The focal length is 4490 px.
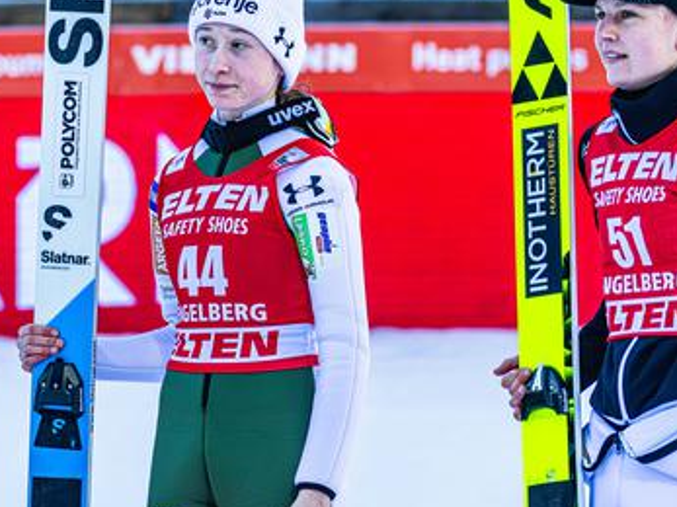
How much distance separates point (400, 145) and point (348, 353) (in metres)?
11.3

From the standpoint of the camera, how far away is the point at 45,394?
9390 millimetres

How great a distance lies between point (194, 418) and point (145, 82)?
34.6ft

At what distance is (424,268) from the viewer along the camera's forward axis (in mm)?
19876

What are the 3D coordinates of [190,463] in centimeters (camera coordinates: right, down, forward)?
(-29, 41, 871)

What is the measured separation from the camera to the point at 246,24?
8.75 meters

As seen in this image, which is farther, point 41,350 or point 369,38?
point 369,38

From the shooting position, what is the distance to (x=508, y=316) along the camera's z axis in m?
20.0

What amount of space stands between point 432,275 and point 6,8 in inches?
87.3

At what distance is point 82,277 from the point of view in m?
9.44

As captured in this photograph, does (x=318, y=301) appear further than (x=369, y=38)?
No

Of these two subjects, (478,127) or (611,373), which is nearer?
(611,373)

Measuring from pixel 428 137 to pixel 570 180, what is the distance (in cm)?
1079

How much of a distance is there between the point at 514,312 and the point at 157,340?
10689 millimetres

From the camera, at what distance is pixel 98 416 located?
1679 cm

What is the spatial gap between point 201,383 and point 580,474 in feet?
2.56

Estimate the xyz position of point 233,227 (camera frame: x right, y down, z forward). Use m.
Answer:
(-0.20, -0.05, 8.68)

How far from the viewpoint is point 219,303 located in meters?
8.75

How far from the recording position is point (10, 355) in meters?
18.7

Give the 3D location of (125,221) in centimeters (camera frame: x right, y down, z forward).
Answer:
(-91, -14, 1933)

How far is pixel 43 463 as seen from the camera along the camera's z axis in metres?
9.43
